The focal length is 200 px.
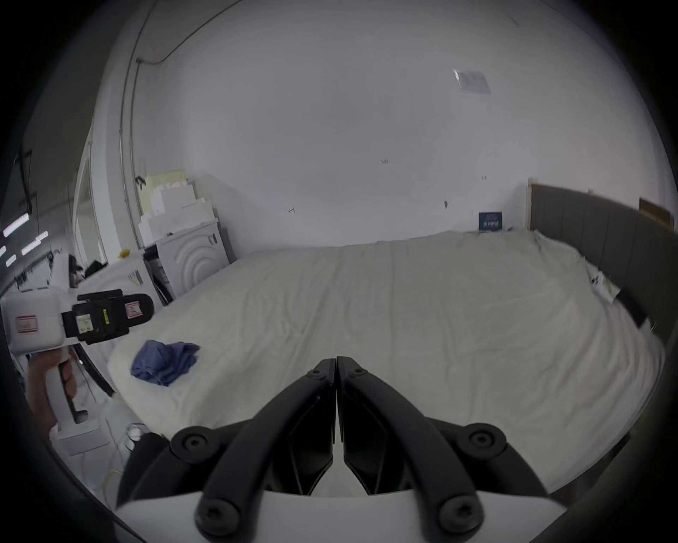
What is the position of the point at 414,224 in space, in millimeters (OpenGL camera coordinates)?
(459, 289, -1156)

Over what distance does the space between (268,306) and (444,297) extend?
56.2cm

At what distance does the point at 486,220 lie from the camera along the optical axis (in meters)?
1.023

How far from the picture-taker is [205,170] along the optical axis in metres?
1.284

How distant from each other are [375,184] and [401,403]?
121.1cm

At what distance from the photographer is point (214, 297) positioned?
789 millimetres

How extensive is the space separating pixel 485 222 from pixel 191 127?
2384 mm

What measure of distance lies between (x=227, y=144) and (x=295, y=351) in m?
1.533

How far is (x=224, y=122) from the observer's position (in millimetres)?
1077

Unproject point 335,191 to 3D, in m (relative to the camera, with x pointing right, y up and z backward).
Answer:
(-0.023, 0.495, -1.181)

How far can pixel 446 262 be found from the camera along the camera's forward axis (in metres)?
0.719

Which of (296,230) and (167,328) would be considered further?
(296,230)

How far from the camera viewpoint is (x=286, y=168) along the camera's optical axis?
117.7 cm

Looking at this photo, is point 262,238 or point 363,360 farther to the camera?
point 262,238

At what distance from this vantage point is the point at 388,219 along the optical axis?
1.181 metres

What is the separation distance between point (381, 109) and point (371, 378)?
1310 millimetres

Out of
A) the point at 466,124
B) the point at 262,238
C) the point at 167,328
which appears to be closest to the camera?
the point at 167,328

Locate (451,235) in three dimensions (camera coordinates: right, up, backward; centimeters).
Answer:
(63.1, 20.4, -100.6)

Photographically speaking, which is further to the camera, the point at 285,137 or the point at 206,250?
the point at 206,250

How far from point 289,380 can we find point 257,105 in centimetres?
157.3

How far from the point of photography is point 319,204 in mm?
1238

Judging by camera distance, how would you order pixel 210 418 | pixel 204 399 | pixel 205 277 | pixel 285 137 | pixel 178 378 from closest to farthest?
1. pixel 210 418
2. pixel 204 399
3. pixel 178 378
4. pixel 285 137
5. pixel 205 277

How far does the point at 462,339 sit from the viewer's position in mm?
378
